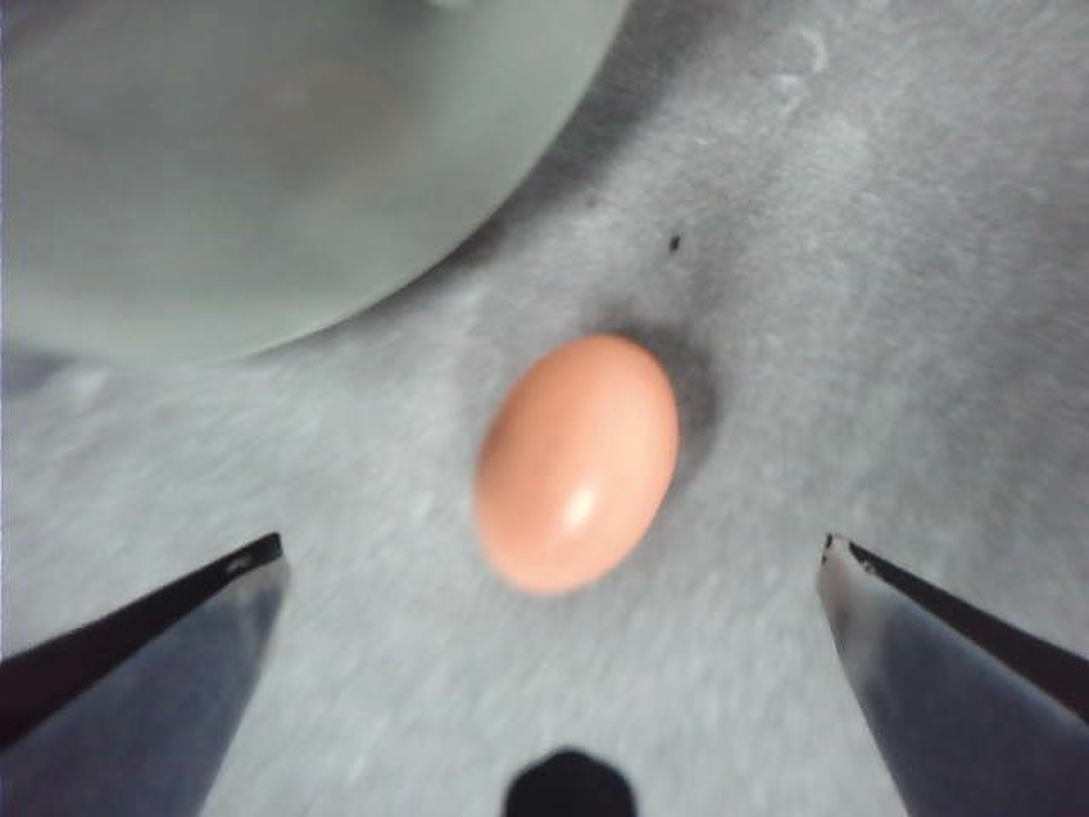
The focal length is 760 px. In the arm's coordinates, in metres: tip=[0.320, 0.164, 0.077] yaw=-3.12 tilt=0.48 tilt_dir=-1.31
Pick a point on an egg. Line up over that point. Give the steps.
Egg: at (575, 463)
Spot straight below the gripper: (573, 541)
Offset right in the picture ~ 0.000 m
Offset up in the picture ~ 0.017 m
Picture right, in the arm's axes = (cos(yaw), sin(yaw)) = (cos(-3.12), sin(-3.12)) = (-1.000, -0.022)
Picture up, in the arm's axes = (-sin(yaw), cos(yaw)) = (0.022, -1.000)
Move = offset right * picture right + offset up * picture up = 0.000 * (-1.000, -0.022) + 0.017 * (0.022, -1.000) = (0.000, -0.017) m
New position = tip + move = (0.320, 0.164) + (0.000, -0.017) = (0.320, 0.147) m
Length of the move = sqrt(0.000**2 + (-0.017)**2) = 0.017 m
Already lined up (within 0.02 m)? 0.017 < 0.02, so yes
